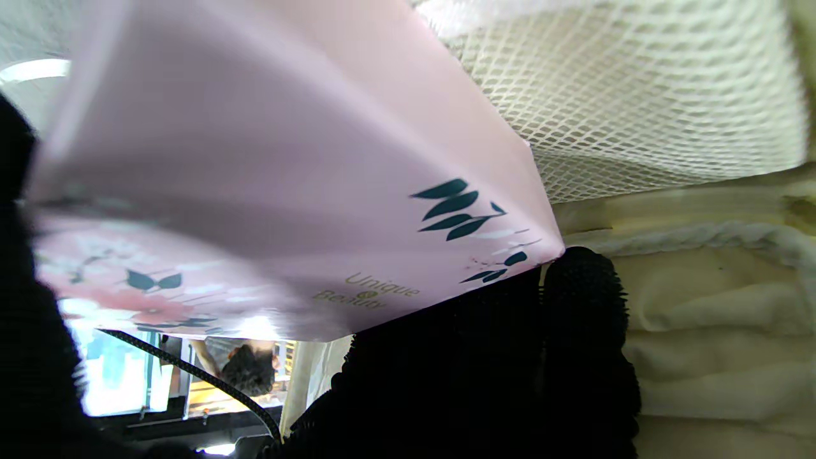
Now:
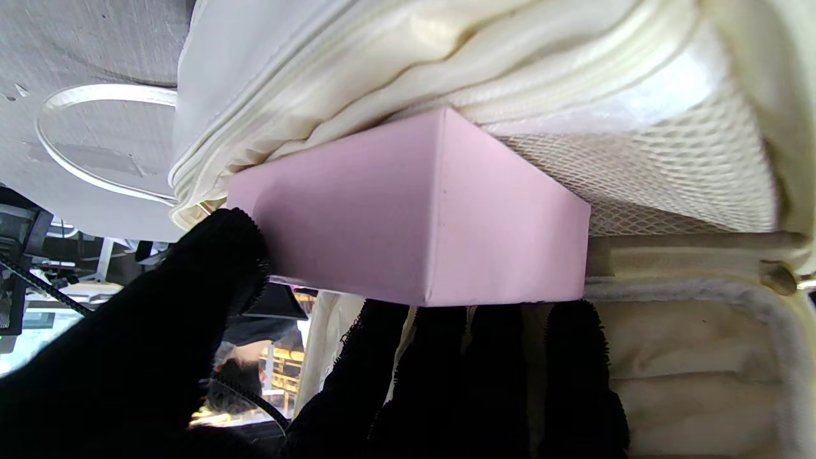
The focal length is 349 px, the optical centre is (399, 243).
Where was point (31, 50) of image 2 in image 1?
out of view
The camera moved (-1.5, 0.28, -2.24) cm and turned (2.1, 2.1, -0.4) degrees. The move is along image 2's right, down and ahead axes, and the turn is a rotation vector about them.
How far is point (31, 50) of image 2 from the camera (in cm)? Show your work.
In image 1: out of view, so can't triangulate
Estimated depth ≈ 18.4 cm
